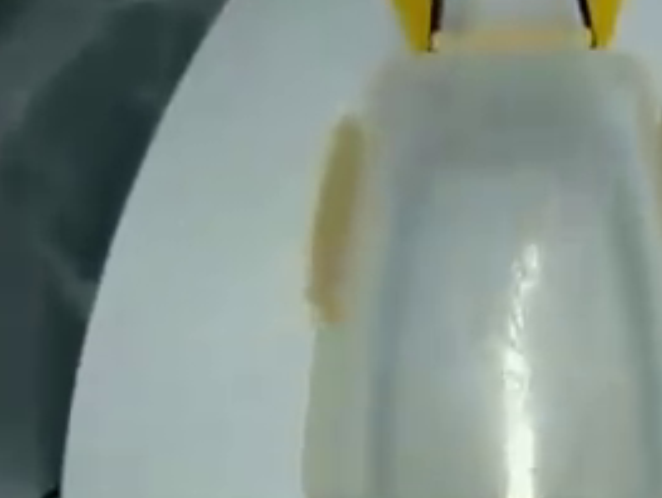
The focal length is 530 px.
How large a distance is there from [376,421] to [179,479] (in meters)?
0.095

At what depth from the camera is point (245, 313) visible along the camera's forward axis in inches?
9.60

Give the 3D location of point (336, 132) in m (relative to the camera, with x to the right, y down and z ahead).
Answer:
(0.001, -0.062, 0.283)

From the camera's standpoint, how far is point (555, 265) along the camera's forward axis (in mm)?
197

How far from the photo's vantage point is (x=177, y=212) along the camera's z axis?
296mm

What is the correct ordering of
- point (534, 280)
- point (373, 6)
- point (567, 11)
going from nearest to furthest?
point (534, 280)
point (567, 11)
point (373, 6)

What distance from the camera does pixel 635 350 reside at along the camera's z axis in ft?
0.548

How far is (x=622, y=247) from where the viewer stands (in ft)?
0.626

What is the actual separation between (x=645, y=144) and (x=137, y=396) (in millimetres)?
269

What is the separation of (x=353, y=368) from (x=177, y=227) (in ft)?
0.461

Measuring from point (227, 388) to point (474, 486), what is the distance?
11.4 centimetres

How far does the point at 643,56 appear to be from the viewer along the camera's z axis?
261 millimetres

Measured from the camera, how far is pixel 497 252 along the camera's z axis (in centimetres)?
20.9

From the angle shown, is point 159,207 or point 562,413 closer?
point 562,413

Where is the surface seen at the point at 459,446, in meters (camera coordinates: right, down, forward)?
(0.043, 0.069, 0.174)

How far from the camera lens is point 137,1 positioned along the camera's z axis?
1.240ft

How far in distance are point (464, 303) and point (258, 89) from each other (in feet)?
0.684

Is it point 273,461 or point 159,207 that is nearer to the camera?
point 273,461

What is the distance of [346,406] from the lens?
196 millimetres

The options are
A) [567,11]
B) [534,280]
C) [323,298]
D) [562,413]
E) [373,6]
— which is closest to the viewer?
[562,413]

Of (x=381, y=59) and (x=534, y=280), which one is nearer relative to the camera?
(x=534, y=280)

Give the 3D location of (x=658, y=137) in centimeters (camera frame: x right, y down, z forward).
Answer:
(15.0, -5.8, 21.4)

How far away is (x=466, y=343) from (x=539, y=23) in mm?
219
